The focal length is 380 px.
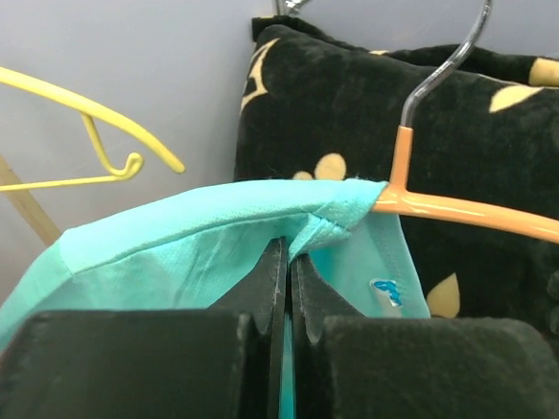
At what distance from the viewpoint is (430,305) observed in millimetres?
453

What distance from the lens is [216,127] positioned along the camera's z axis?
2.345 ft

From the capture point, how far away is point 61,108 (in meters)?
0.512

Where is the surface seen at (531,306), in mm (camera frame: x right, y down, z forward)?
(255, 98, 366)

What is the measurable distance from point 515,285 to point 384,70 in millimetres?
294

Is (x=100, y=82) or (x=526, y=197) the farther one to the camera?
(x=100, y=82)

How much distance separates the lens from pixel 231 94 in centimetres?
70.8

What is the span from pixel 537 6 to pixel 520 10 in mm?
19

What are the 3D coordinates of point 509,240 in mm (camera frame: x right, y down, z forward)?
(224, 30, 354)

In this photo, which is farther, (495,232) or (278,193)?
(495,232)

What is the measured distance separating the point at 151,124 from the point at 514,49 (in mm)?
544

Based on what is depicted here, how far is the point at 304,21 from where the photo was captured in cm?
66.4

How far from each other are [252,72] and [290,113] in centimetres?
12.8

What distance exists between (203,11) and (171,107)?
162mm

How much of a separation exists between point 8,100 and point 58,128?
0.215ft

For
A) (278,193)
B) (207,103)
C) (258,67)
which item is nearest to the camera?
(278,193)

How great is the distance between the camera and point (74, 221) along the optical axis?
1.924 feet

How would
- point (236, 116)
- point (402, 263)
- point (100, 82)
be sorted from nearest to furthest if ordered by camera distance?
point (402, 263), point (100, 82), point (236, 116)

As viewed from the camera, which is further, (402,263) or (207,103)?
(207,103)

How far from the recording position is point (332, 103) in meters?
0.484

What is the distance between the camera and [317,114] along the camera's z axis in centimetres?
49.2

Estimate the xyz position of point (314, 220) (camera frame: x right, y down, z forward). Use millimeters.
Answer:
(12, 4, 128)

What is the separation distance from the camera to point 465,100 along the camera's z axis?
1.319 ft
